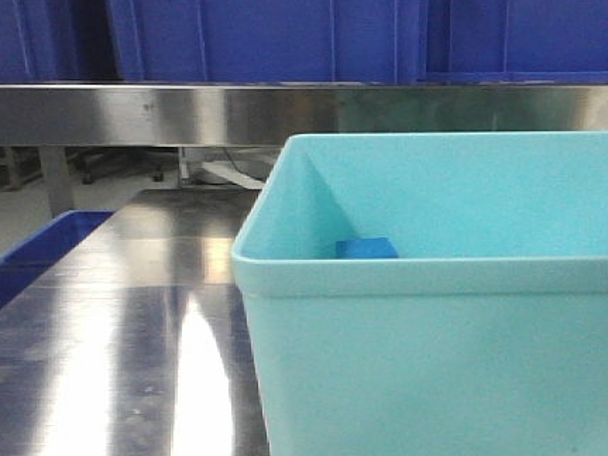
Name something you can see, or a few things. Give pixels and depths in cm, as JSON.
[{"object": "steel shelf front rail", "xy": [107, 115], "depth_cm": 69.0}]
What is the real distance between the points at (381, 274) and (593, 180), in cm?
27.7
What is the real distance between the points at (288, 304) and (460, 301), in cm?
6.3
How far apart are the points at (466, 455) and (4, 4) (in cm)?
69.6
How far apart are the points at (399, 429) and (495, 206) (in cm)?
24.0
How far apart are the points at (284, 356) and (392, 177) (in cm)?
23.9
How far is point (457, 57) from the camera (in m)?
0.839
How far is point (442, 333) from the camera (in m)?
0.262
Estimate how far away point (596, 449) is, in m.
0.286
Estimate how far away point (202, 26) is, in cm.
73.1
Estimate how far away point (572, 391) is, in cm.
27.5
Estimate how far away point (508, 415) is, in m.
0.278
